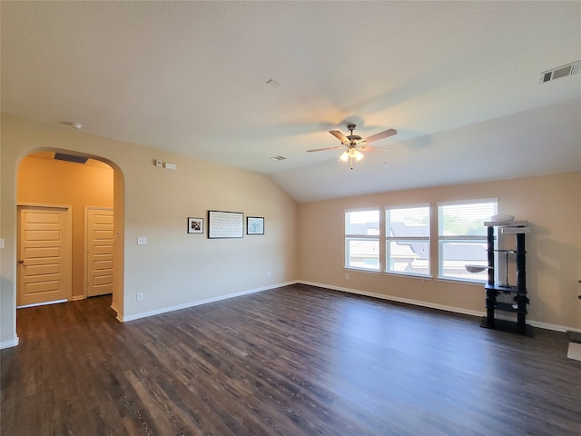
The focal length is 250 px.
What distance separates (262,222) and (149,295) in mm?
2958

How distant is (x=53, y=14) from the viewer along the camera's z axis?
169 centimetres

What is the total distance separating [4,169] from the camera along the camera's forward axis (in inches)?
122

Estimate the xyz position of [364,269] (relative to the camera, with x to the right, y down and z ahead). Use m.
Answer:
(1.80, 1.25, 5.97)

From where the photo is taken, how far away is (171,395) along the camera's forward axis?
224 centimetres

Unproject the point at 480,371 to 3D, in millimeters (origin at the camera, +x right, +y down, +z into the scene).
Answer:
(2041, 1642, 2639)

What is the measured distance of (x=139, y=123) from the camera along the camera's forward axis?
3.39 meters

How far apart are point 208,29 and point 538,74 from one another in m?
2.97

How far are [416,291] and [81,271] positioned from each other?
289 inches

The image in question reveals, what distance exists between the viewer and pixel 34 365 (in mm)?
2703

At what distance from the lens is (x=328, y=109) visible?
2.95 m

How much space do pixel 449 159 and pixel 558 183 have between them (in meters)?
1.62

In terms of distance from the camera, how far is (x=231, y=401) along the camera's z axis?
85.1 inches

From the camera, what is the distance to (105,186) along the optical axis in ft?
19.2

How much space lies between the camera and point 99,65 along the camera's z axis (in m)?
2.20

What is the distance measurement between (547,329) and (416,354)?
259 cm

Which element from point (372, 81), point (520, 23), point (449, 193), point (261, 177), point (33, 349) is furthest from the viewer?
point (261, 177)

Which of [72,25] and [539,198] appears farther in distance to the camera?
[539,198]

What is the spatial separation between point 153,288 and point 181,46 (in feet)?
12.8

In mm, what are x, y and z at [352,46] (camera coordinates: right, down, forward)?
(497, -1367, 1964)

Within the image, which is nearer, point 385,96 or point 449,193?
point 385,96

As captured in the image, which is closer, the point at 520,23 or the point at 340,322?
the point at 520,23

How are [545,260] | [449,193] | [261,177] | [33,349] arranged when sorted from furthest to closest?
[261,177] > [449,193] > [545,260] > [33,349]
